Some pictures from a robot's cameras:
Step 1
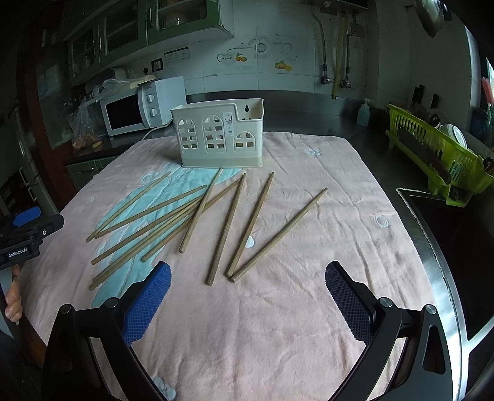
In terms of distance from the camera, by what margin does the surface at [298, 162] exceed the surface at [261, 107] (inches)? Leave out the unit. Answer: 2.4
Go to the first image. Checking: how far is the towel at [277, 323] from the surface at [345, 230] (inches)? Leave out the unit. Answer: 6.7
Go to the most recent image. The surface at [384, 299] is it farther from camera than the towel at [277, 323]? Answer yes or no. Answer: No.
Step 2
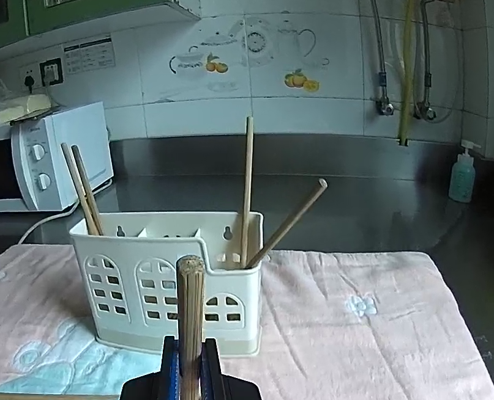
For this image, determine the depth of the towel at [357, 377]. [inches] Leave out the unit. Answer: 13.6
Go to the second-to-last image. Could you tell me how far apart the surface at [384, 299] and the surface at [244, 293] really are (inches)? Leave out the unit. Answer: 6.3
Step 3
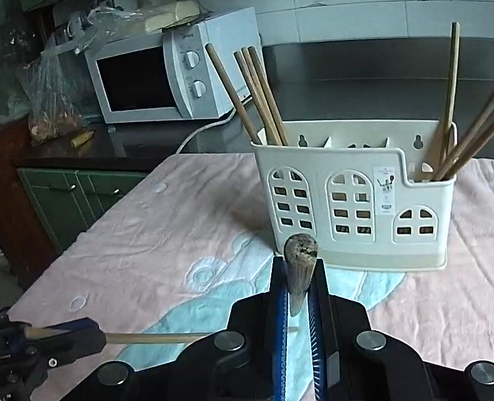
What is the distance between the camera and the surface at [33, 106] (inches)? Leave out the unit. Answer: 43.9
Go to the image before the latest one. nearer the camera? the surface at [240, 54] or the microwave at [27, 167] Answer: microwave at [27, 167]
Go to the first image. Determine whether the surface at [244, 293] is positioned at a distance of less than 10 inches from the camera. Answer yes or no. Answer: Yes.
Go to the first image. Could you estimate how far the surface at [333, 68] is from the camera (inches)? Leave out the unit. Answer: 30.4
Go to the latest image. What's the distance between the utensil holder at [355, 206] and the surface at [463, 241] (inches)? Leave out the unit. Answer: 5.9
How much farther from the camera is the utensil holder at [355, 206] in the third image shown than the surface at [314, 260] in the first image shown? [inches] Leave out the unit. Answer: 4.6
